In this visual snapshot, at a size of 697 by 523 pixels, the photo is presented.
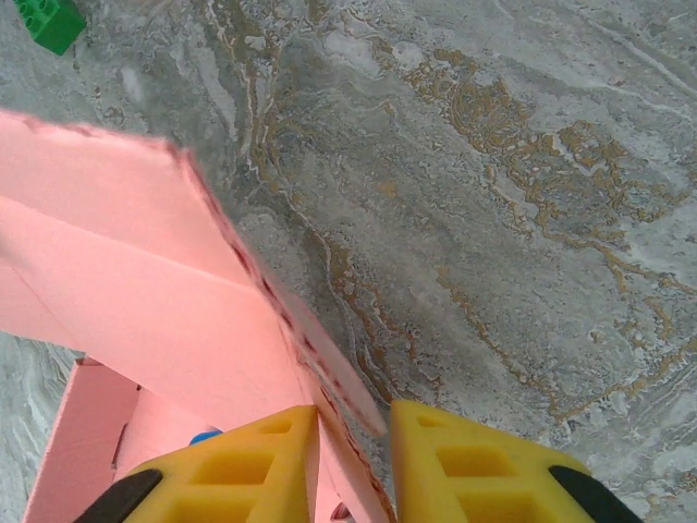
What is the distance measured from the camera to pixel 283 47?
0.762 ft

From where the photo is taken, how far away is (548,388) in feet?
0.531

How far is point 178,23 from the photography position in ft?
0.880

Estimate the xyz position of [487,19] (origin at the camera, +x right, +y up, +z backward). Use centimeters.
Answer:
(6.2, 10.9, -18.9)

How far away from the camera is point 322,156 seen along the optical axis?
8.42 inches

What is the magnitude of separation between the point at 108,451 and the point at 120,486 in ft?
0.678

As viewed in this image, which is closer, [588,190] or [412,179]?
[588,190]

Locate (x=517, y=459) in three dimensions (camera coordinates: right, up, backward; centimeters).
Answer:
(2.6, -3.1, -6.5)

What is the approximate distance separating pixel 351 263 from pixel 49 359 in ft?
0.725

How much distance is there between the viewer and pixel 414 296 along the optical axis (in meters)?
0.187

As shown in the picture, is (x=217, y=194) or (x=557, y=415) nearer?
(x=557, y=415)

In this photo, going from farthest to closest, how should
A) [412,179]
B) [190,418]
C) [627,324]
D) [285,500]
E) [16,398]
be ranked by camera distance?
[16,398]
[190,418]
[412,179]
[627,324]
[285,500]

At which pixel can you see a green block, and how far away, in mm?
(45, 20), 293 mm

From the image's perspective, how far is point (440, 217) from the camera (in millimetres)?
187

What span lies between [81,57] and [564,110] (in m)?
0.323

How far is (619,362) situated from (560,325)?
0.023m

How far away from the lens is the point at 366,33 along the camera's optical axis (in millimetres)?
213

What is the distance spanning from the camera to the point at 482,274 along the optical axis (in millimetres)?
177
